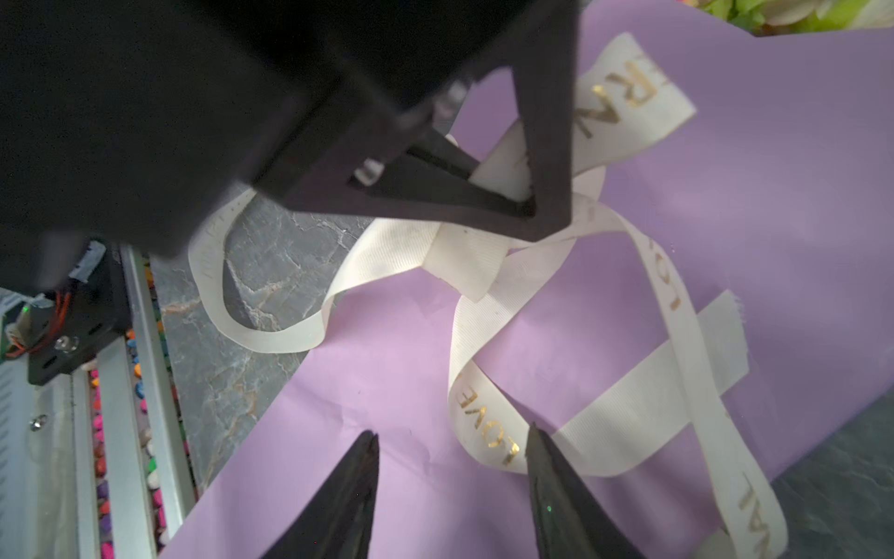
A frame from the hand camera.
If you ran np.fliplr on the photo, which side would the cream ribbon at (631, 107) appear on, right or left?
left
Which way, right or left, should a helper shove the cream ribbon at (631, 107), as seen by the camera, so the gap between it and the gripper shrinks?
left
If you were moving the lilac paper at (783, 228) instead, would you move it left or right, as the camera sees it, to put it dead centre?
left
